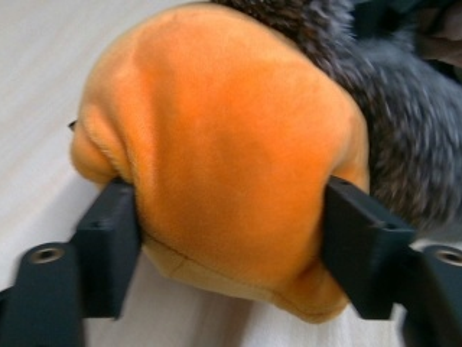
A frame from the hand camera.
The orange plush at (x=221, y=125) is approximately 7 cm in width.
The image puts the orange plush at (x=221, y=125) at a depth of 8 cm.
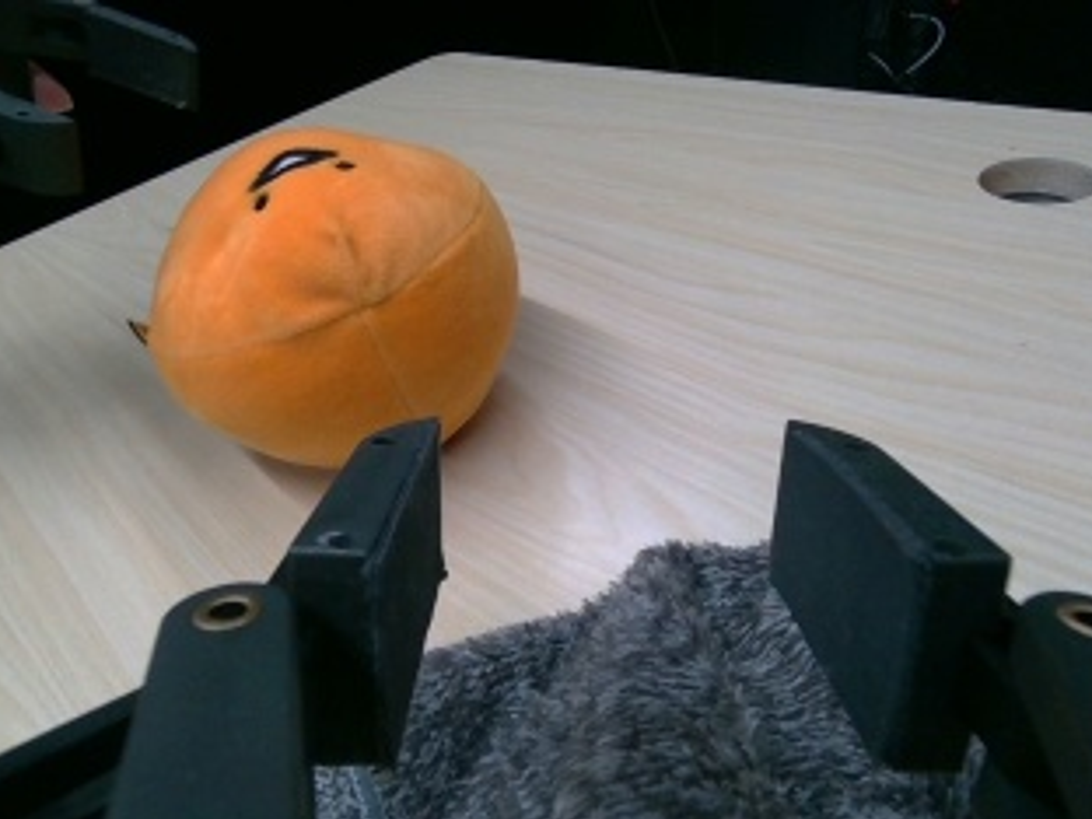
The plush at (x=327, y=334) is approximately 11 cm in width.
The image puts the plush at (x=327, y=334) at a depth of 21 cm.
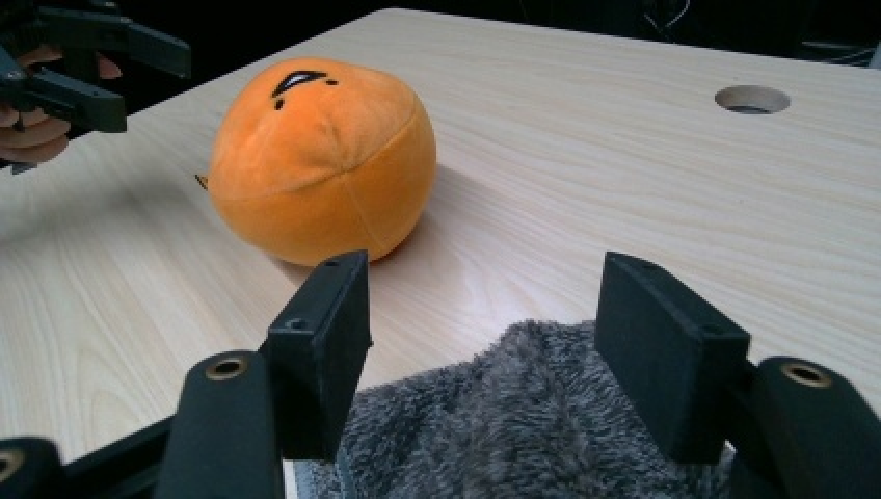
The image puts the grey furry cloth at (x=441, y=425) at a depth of 16 cm.
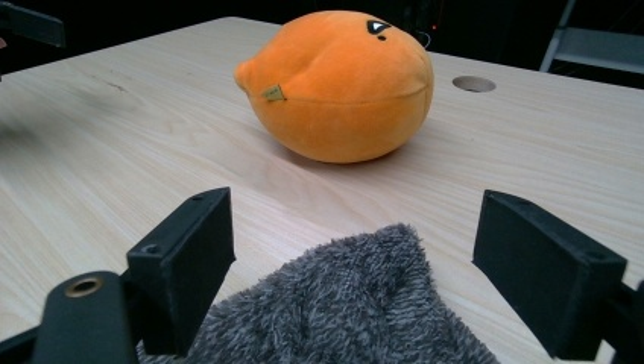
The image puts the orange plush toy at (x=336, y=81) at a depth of 22 cm.
